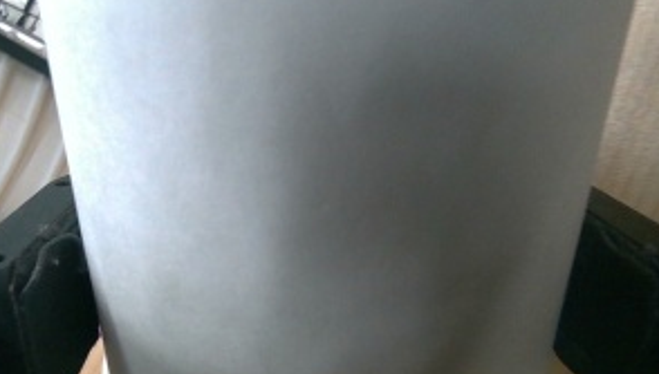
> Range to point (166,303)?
6 centimeters.
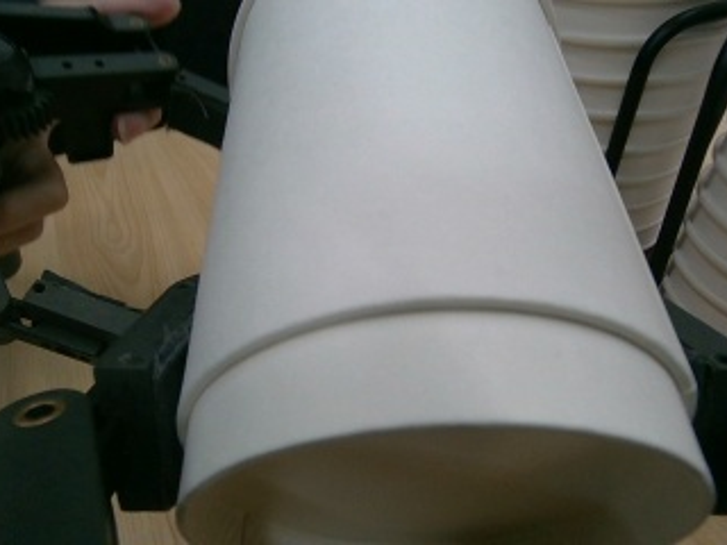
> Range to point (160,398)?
7 centimeters.
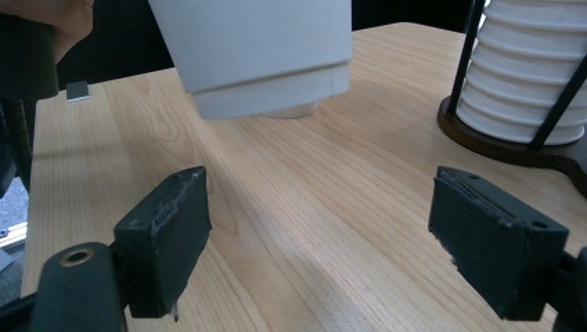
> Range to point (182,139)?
25 centimeters.
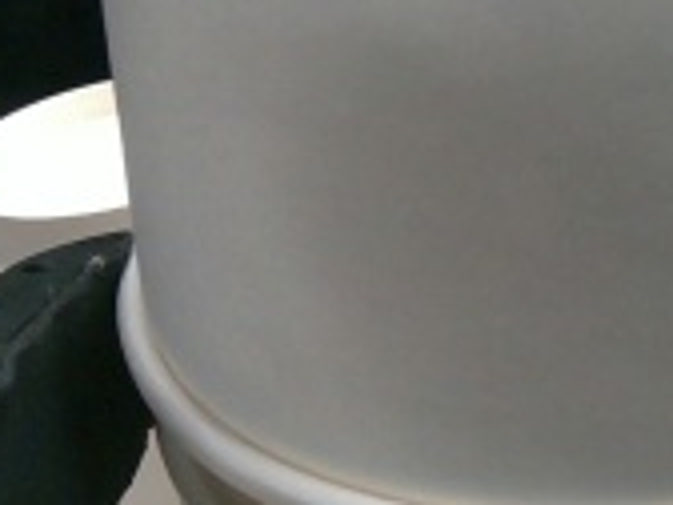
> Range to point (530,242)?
5 centimeters.
